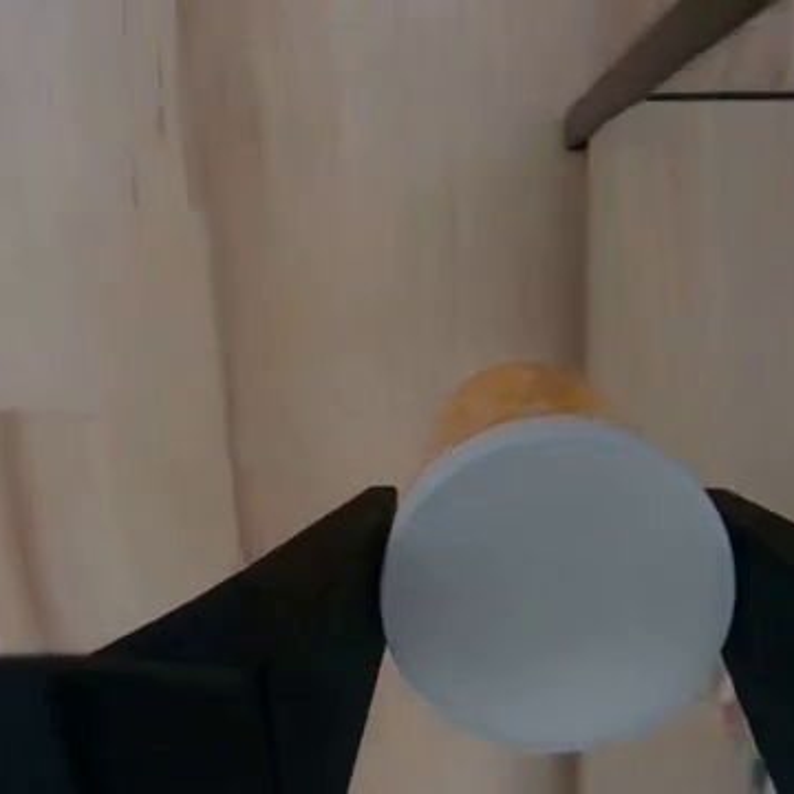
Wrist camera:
[request] Let me know whether the orange bottle exceeds 4 inches in width.
Options: No | Yes
[reply] No
